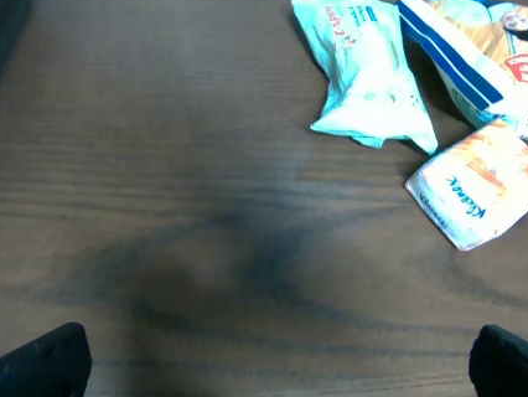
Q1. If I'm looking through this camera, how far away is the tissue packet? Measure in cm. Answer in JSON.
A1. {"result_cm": 23.5}

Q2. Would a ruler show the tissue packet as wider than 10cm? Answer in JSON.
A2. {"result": false}

